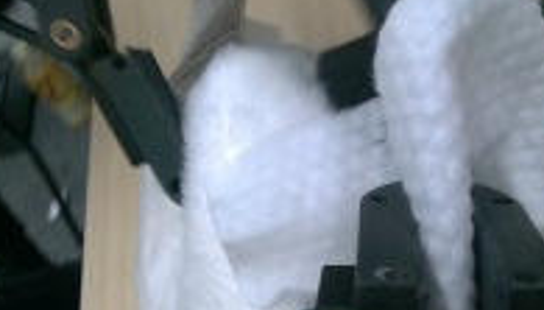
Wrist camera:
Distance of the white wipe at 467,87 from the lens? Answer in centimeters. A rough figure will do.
9
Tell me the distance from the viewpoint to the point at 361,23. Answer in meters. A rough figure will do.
0.34
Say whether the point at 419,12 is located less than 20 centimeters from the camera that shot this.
yes
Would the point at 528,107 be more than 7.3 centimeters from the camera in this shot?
yes
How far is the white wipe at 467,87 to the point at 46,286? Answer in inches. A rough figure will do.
18
